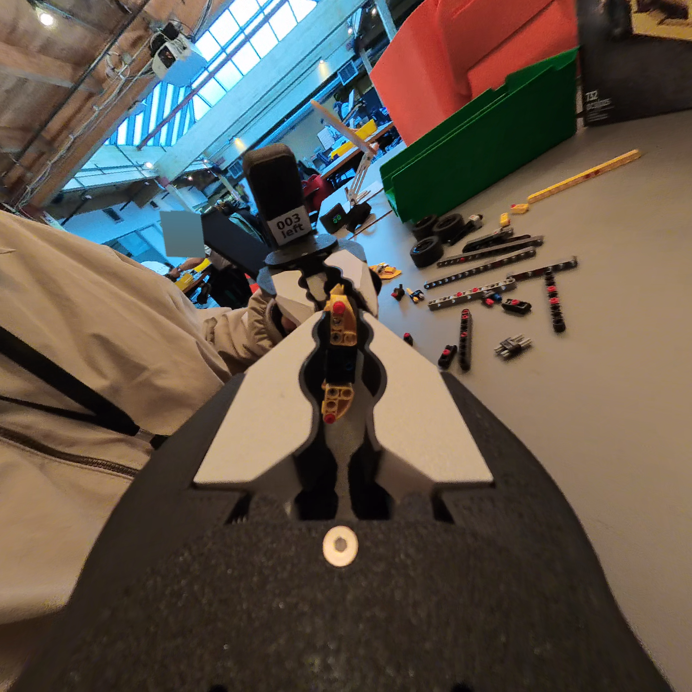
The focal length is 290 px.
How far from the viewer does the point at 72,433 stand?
0.248m

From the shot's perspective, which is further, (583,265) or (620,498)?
(583,265)

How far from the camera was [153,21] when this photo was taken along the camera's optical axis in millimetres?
3473

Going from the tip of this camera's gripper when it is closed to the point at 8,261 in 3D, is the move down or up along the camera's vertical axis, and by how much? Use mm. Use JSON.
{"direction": "up", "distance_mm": 63}

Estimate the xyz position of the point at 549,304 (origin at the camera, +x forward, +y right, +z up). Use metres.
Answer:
(0.241, 0.168, 0.034)

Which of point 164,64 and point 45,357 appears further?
point 164,64

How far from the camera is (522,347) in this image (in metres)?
0.220

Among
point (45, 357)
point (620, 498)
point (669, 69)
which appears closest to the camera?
point (620, 498)

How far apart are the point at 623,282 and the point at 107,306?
18.27 inches

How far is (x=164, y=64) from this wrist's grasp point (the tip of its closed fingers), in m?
5.330

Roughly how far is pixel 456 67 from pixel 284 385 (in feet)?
2.447

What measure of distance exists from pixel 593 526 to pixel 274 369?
161 mm

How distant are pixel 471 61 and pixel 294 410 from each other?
76.9 centimetres

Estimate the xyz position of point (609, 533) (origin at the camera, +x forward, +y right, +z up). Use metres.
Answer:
(0.129, 0.117, -0.083)

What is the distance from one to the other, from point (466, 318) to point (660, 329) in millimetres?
123

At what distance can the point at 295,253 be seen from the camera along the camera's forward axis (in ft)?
0.885

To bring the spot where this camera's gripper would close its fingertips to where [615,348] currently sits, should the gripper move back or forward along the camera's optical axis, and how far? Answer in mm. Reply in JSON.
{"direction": "forward", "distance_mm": 33}

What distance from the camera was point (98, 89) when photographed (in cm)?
384.2

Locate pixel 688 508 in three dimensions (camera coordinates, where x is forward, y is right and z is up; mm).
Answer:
(122, 143, -68)

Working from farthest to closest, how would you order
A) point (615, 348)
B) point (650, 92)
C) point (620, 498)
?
point (650, 92)
point (615, 348)
point (620, 498)

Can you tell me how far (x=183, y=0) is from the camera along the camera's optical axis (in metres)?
3.511

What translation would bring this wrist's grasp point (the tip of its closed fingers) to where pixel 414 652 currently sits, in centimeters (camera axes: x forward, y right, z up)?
(-11.3, 1.0, -5.6)

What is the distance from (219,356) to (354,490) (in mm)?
272

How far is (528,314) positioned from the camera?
9.62 inches

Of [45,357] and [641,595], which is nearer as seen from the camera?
[641,595]

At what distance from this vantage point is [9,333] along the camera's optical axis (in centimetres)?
23.1

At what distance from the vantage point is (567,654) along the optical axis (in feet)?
0.127
